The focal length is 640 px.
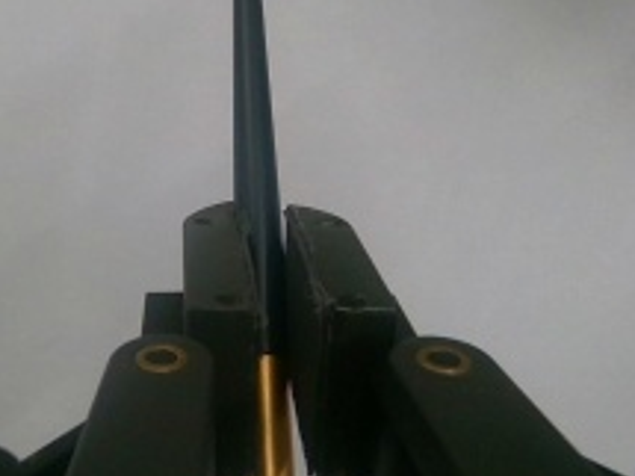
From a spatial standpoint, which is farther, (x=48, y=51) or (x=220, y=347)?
(x=48, y=51)

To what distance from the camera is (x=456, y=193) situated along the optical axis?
222 mm

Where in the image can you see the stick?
[252, 78]

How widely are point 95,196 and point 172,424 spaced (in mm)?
141

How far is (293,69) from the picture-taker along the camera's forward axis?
0.753 ft

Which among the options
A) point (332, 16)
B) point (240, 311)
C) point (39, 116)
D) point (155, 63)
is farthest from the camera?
point (332, 16)

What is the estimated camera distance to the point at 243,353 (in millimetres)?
76

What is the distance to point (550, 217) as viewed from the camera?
0.227 metres

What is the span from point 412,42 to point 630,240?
0.100 meters

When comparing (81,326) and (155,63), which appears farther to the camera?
(155,63)

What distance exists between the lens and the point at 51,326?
16.8cm

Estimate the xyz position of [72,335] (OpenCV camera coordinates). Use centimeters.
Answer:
(-6.8, 2.7, 16.9)

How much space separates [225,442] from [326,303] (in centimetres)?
2.1

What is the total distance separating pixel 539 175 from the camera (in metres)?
0.234

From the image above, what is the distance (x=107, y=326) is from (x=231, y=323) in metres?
0.110

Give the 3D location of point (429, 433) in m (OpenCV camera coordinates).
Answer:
(0.011, 0.019, 0.065)

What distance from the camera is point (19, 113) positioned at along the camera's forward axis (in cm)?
19.5

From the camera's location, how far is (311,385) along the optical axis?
0.082 metres
